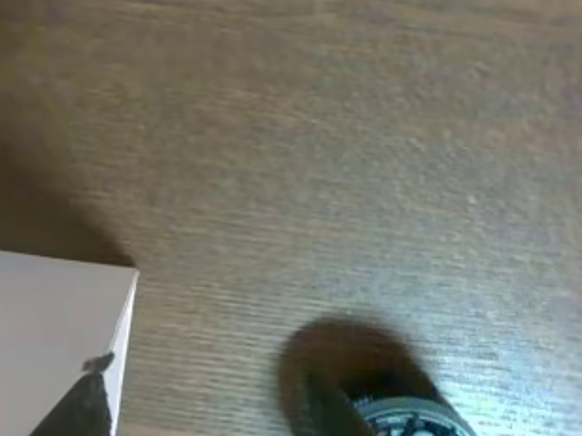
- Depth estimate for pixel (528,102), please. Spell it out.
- nineteen centimetres
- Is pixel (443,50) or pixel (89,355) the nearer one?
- pixel (89,355)
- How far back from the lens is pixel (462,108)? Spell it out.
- nineteen centimetres
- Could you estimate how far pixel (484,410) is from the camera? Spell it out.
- twenty-one centimetres
